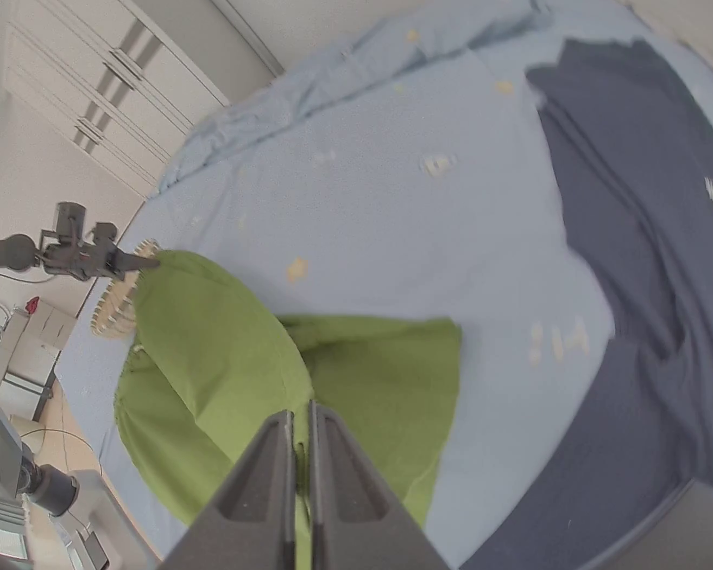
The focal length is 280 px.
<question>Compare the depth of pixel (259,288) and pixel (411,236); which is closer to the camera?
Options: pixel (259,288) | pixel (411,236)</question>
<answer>pixel (411,236)</answer>
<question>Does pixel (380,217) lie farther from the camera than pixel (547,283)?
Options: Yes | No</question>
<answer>Yes</answer>
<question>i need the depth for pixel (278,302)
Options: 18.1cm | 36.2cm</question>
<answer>36.2cm</answer>
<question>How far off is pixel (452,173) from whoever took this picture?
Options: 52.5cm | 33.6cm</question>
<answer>33.6cm</answer>
